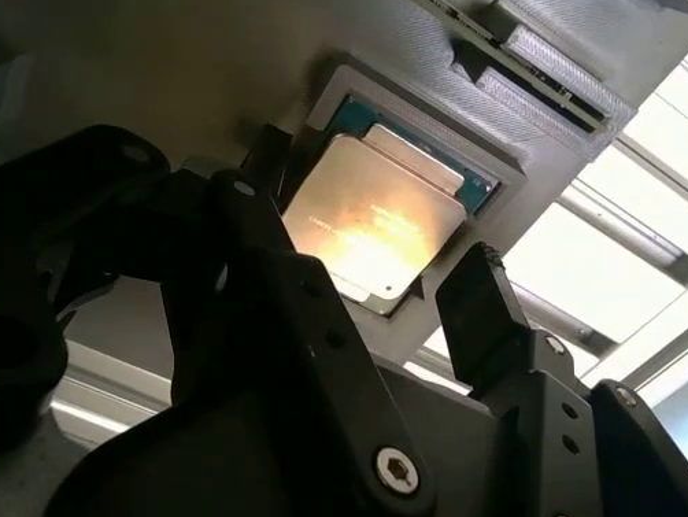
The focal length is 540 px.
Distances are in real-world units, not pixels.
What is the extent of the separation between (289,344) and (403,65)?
0.288 ft

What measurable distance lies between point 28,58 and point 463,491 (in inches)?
5.52

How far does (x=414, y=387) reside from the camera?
8.9cm

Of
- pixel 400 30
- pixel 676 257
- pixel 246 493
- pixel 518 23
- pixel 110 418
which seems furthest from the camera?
pixel 110 418

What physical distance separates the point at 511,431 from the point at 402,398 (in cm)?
2.1

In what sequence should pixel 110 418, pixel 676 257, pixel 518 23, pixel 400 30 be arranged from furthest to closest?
1. pixel 110 418
2. pixel 676 257
3. pixel 400 30
4. pixel 518 23

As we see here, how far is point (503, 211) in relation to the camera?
0.508ft

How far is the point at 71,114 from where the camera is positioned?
0.14 m

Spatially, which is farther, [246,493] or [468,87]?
[468,87]

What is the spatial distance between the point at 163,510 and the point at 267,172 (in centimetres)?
8.3

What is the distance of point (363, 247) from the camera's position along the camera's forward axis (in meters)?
0.15

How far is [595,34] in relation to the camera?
129 mm

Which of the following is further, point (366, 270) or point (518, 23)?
point (366, 270)

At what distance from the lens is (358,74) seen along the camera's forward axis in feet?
0.42

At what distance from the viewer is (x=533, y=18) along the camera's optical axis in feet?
0.41

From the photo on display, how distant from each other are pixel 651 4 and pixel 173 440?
13.6cm

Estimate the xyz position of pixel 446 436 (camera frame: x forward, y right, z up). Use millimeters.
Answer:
(82, 15, -27)

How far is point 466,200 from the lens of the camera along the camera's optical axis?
0.14 m

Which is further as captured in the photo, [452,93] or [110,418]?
[110,418]

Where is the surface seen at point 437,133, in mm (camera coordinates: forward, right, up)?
(134, 24, 31)

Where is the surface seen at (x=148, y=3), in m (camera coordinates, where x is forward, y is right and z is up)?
(0.128, -0.047, 0.061)

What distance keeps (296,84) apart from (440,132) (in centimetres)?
3.9

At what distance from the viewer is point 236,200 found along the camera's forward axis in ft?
0.35
